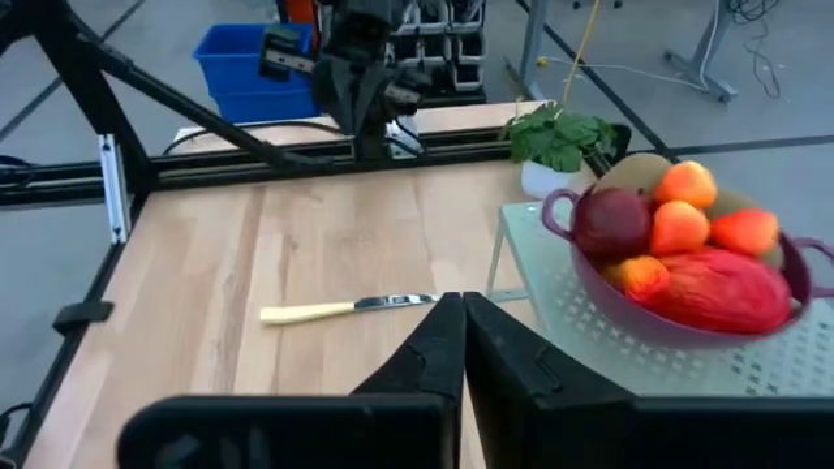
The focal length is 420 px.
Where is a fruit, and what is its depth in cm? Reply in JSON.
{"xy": [684, 248], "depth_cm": 25.7}
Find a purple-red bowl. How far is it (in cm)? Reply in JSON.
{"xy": [614, 293], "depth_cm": 25.8}
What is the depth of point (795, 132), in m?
2.319
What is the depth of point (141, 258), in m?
0.569
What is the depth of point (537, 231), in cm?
39.2
